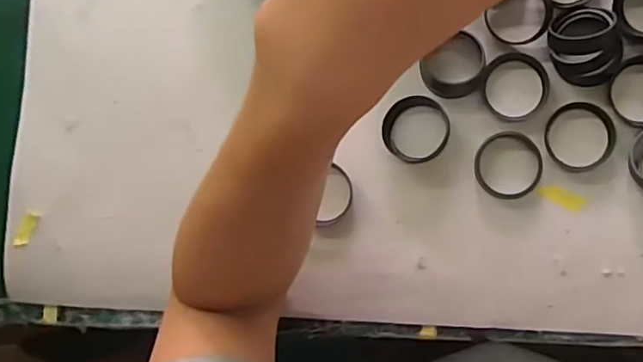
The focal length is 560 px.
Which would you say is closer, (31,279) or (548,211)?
(548,211)

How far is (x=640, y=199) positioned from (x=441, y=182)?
12.7 cm

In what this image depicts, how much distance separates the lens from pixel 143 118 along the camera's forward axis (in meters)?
0.451

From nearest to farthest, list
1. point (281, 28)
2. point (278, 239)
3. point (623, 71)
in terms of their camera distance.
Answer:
point (281, 28)
point (278, 239)
point (623, 71)

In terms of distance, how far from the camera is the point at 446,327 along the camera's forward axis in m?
0.367

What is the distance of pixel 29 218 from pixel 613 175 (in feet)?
1.345

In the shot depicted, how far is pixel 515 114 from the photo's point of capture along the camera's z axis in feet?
1.153

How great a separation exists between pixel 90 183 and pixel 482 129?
290mm

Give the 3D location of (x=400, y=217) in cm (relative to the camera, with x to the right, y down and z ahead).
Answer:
(5.4, 2.5, 37.5)

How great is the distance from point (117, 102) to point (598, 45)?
0.346 m

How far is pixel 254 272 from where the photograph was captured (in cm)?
29.3

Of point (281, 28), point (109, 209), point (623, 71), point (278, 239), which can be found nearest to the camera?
point (281, 28)

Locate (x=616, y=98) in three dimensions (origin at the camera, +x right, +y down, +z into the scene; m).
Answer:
(0.190, -0.053, 0.334)

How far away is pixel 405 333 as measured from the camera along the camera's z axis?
37.7 centimetres

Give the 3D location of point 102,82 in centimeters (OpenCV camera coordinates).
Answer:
(-16.0, -7.5, 45.0)

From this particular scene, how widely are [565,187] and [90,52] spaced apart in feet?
1.176

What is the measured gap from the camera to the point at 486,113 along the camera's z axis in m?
0.357

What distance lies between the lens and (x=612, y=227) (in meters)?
0.334

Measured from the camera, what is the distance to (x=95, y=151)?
452mm

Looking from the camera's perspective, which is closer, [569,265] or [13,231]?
[569,265]

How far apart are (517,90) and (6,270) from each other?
1.269ft

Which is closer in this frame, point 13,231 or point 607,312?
point 607,312

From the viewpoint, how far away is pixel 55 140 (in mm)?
454
